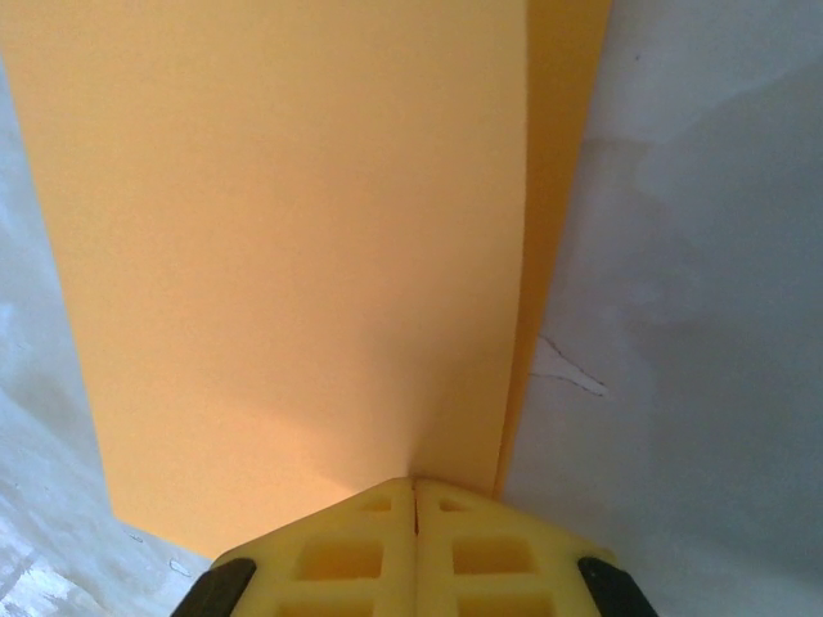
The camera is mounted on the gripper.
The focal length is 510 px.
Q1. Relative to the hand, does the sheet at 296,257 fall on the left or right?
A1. Should be left.

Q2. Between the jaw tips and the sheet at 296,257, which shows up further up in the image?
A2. The sheet at 296,257 is further up in the image.

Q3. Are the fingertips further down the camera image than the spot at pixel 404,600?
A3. No.

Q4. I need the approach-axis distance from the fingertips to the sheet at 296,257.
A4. Still 0.3 in.

